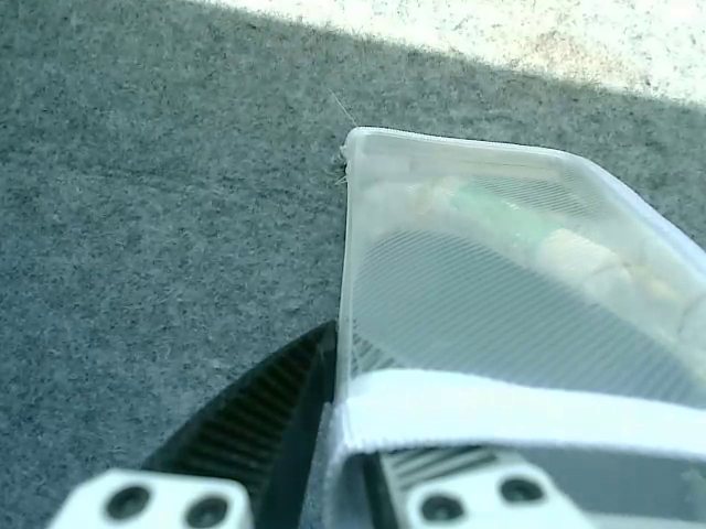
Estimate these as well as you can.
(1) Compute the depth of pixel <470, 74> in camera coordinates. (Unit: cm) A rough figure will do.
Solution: 27 cm
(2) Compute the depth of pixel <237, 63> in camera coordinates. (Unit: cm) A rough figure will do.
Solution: 27 cm
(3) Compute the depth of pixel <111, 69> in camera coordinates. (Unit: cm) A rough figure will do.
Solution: 28 cm
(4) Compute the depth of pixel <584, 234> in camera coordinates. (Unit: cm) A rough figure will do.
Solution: 24 cm
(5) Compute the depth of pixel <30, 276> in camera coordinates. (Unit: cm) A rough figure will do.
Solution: 27 cm
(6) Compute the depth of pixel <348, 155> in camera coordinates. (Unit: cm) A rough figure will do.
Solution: 27 cm
